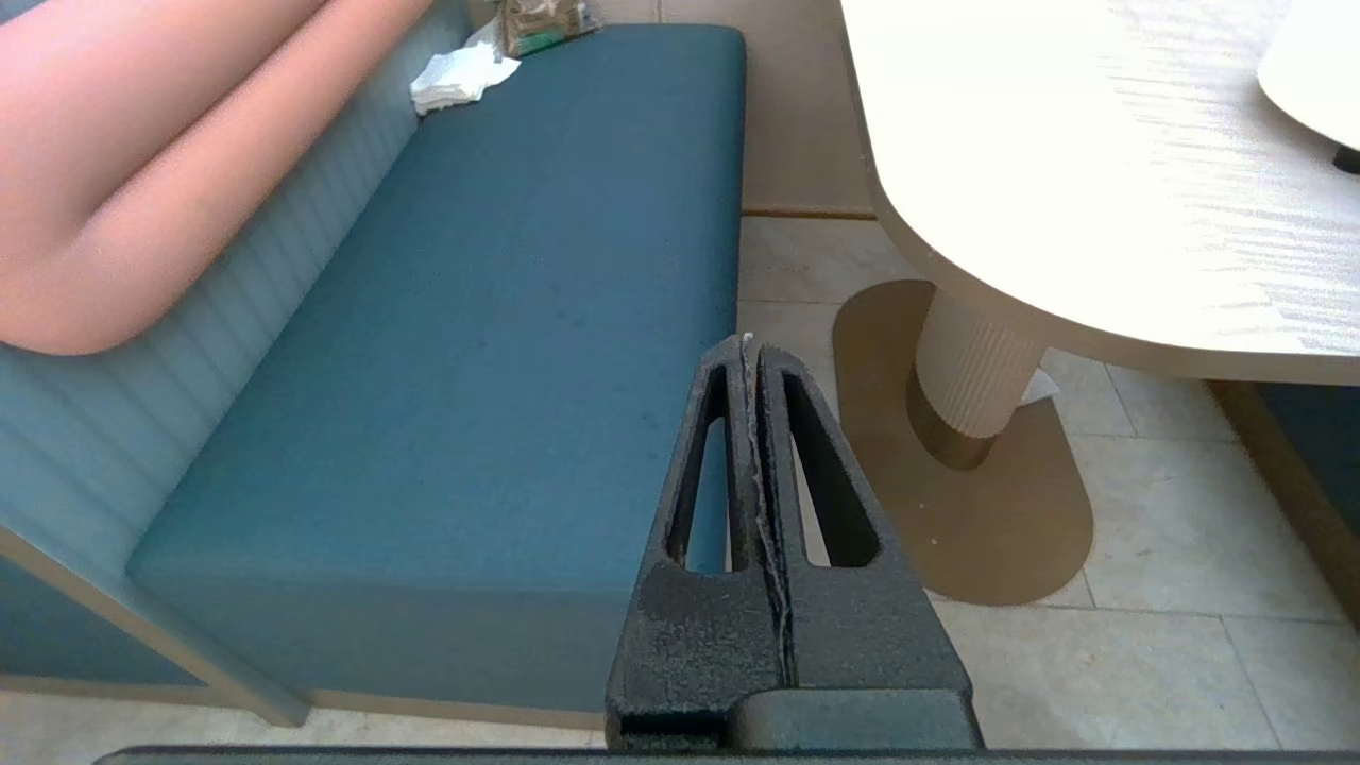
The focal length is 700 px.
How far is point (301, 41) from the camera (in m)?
0.763
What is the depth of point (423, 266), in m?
0.867
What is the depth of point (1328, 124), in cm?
44.0
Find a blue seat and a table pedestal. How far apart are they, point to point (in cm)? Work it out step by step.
Blue seat: at (394, 540), depth ≈ 60.6 cm
Table pedestal: at (965, 458), depth ≈ 115.6 cm
Gap in the image plane ≈ 72.4 cm
Depth gap = 115.6 − 60.6 = 55.0 cm
Distance = √(gap in the image plane² + depth gap²) = √(72.4² + 55.0²) = 90.9 cm
